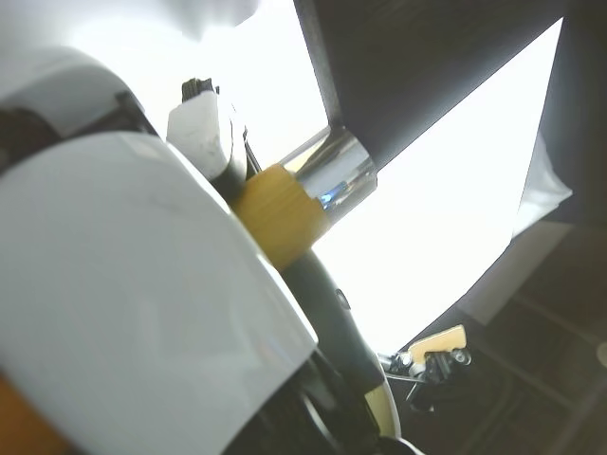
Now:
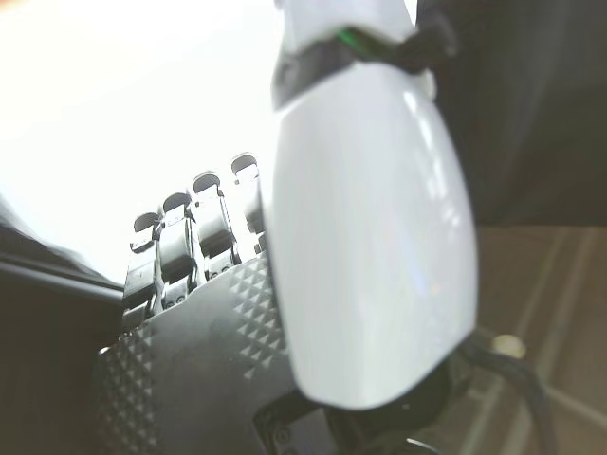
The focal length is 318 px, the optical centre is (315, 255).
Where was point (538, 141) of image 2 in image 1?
out of view
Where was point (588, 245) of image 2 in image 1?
out of view
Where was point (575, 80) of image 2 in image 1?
out of view
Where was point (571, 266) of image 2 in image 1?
out of view
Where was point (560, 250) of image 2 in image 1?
out of view
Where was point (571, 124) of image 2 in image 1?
out of view
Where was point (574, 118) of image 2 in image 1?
out of view
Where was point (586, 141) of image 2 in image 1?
out of view
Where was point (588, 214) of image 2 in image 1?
out of view
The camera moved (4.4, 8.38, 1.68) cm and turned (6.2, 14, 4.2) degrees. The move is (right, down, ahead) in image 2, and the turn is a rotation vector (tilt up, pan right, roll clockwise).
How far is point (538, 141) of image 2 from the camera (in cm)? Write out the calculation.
Same point in image 1: out of view, so can't triangulate
Depth by eye ~ 80.4 cm
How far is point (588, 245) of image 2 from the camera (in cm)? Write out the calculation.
Same point in image 1: out of view, so can't triangulate
Depth by eye ~ 215.8 cm
